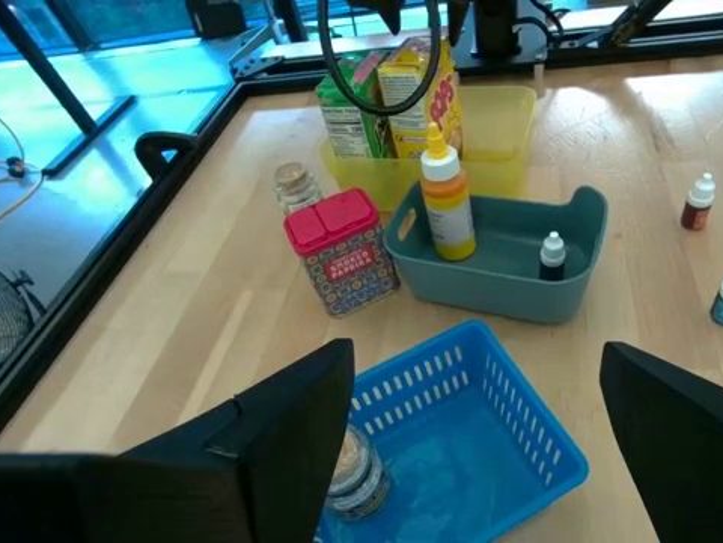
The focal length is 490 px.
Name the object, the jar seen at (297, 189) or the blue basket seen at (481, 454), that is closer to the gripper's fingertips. blue basket
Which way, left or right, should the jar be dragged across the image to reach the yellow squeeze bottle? right
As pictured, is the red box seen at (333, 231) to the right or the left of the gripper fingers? left
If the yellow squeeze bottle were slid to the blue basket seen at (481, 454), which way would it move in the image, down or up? down
